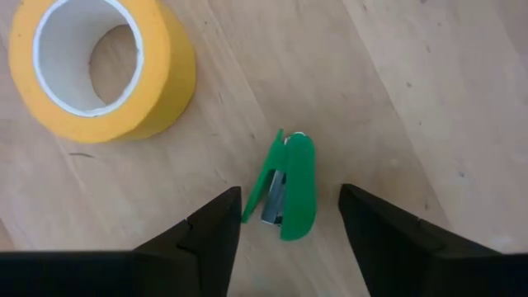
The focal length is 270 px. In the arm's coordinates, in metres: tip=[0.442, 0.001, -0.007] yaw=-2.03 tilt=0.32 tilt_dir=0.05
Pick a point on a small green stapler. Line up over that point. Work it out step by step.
Small green stapler: at (287, 189)
Where the gripper would land: (291, 195)
Offset right in the picture ~ 0.000 m
Offset up in the picture ~ 0.007 m
Picture right, in the arm's axes = (cos(yaw), sin(yaw)) = (cos(-2.03), sin(-2.03)) = (-0.443, -0.896)
Picture up, in the arm's axes = (-sin(yaw), cos(yaw)) = (0.896, -0.443)
Move = offset right * picture right + offset up * picture up = 0.000 * (-0.443, -0.896) + 0.007 * (0.896, -0.443) = (0.006, -0.003) m
Target = tip + move = (0.442, 0.001) + (0.006, -0.003) = (0.448, -0.002) m
Length of the move = sqrt(0.006**2 + (-0.003)**2) = 0.007 m
Lined up before moving (within 0.02 m)? 0.007 < 0.02, so yes
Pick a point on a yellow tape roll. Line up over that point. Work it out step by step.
Yellow tape roll: at (99, 67)
Where the gripper would land: (291, 195)
Offset right in the picture ~ -0.077 m
Offset up in the picture ~ 0.051 m
Picture right, in the arm's axes = (cos(yaw), sin(yaw)) = (cos(-2.03), sin(-2.03)) = (-0.443, -0.896)
Picture up, in the arm's axes = (-sin(yaw), cos(yaw)) = (0.896, -0.443)
Move = offset right * picture right + offset up * picture up = -0.077 * (-0.443, -0.896) + 0.051 * (0.896, -0.443) = (0.080, 0.046) m
Target = tip + move = (0.442, 0.001) + (0.080, 0.046) = (0.522, 0.047) m
Length of the move = sqrt(0.080**2 + 0.046**2) = 0.092 m
Lined up before moving (within 0.02 m)? 0.092 >= 0.02, so no
